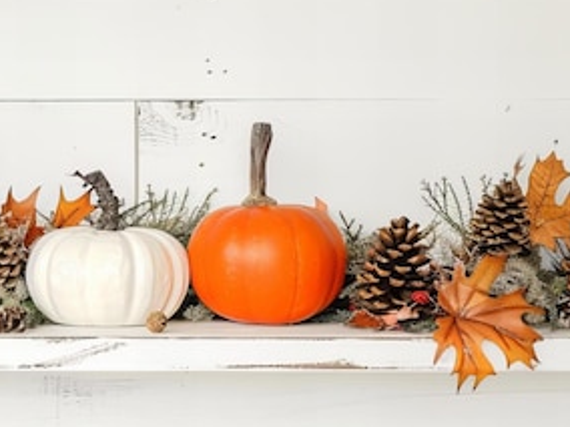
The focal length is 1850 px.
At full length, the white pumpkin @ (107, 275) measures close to 0.12 m.
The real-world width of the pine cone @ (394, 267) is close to 0.06 m.
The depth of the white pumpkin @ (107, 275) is 1.38 m.
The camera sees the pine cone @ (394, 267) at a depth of 1.39 m.
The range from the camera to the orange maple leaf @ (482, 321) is 1.36 m.
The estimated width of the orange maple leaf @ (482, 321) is 0.08 m.
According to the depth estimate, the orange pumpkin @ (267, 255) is 1.38 m from the camera.
